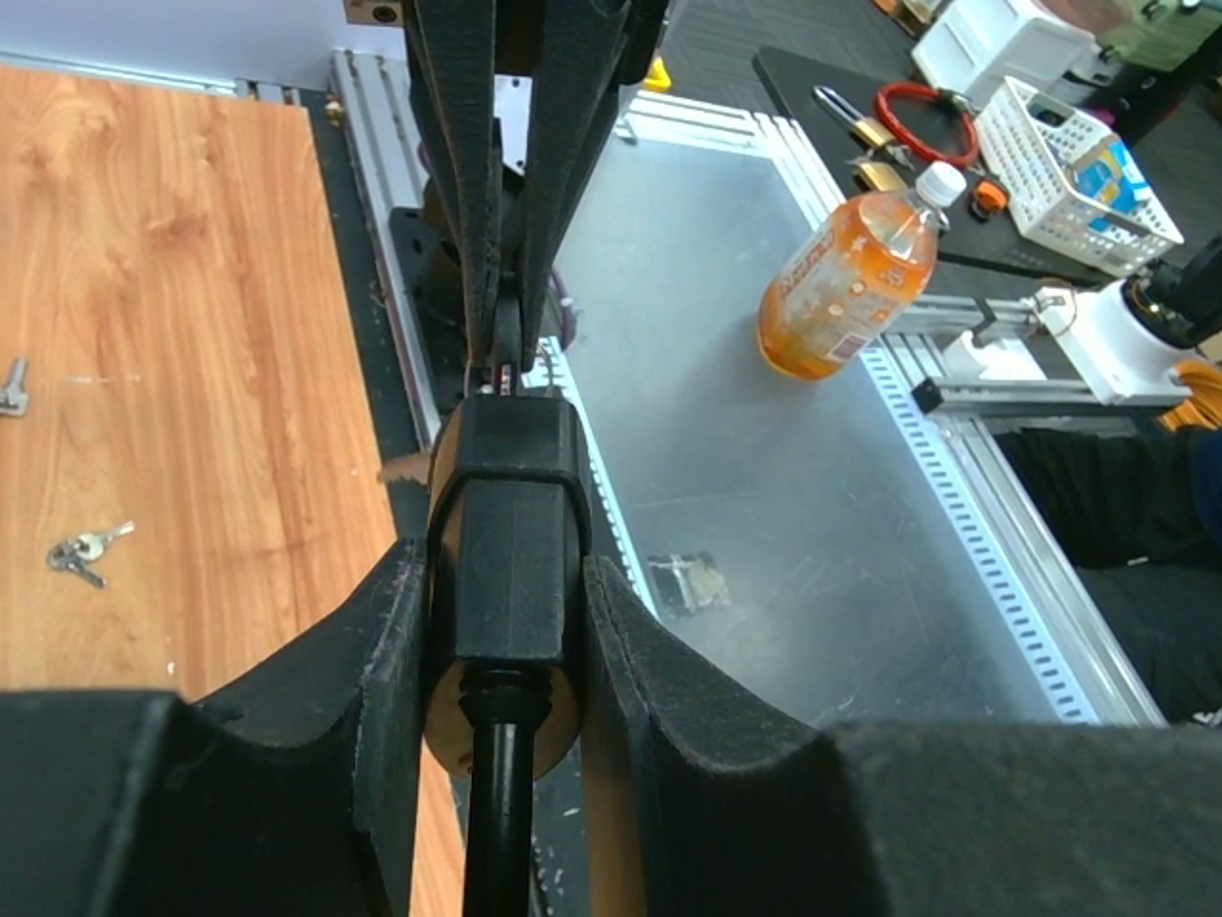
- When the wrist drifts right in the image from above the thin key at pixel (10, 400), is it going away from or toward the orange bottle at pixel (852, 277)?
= toward
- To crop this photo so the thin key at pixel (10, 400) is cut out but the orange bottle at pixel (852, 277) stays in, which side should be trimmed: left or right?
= left
